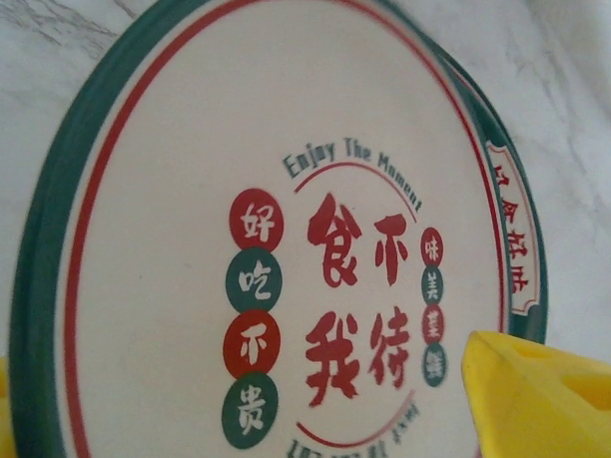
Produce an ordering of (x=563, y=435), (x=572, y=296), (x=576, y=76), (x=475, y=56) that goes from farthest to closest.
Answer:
(x=576, y=76) → (x=572, y=296) → (x=475, y=56) → (x=563, y=435)

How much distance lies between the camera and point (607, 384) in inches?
2.75

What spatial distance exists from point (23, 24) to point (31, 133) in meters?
0.036

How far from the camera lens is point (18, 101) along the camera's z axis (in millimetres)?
123

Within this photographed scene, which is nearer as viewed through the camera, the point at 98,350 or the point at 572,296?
the point at 98,350

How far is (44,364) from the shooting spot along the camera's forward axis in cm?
7.3

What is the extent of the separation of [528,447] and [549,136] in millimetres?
240

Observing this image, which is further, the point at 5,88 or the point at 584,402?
the point at 5,88

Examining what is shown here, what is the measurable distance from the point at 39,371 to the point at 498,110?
0.249m

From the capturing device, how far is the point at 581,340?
252mm

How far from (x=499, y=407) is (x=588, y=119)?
28.0cm

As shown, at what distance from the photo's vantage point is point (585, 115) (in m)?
0.274

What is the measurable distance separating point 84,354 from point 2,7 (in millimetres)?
119

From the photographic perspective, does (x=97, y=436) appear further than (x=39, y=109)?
No

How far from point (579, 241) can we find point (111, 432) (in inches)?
11.36

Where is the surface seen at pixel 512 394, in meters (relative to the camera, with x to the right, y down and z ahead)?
(0.040, 0.032, 0.075)

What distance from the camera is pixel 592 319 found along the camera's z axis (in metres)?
0.259

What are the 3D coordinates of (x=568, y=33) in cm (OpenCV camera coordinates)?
(17.9, -13.3, 26.4)

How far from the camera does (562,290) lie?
246 millimetres

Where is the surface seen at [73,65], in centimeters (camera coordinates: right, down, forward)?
(-7.9, -5.5, 13.0)

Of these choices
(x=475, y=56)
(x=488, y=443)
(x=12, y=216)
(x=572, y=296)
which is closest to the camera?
(x=488, y=443)

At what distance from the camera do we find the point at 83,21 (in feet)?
0.435

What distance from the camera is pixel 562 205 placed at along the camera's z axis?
0.254 metres
